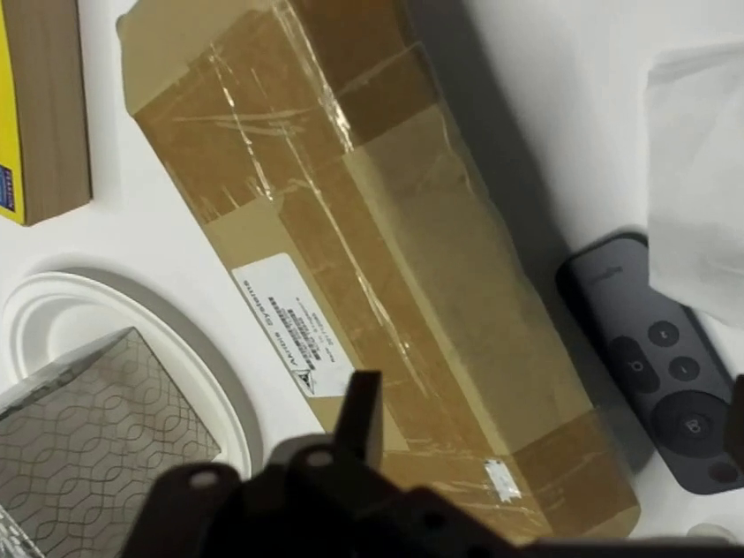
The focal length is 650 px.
For a person standing where the camera is and facing the same way, which hand, right or left, is farther from the dark remote?
(A) left
(B) right
(A)
If this photo were flipped vertically, which side would the dark remote be on, left or right?
(A) right
(B) left
(A)
